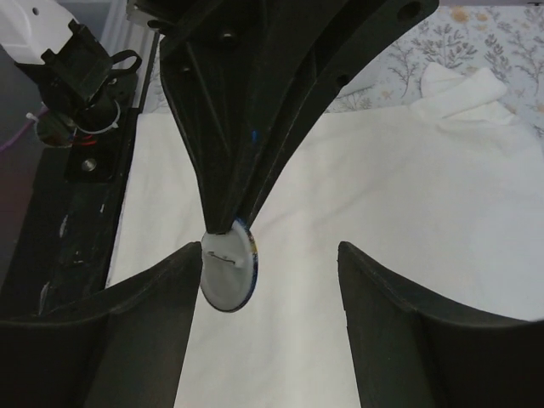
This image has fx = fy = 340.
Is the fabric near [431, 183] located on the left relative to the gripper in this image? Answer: no
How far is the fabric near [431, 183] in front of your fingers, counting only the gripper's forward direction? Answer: approximately 22.9 centimeters
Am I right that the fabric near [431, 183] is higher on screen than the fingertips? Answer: yes
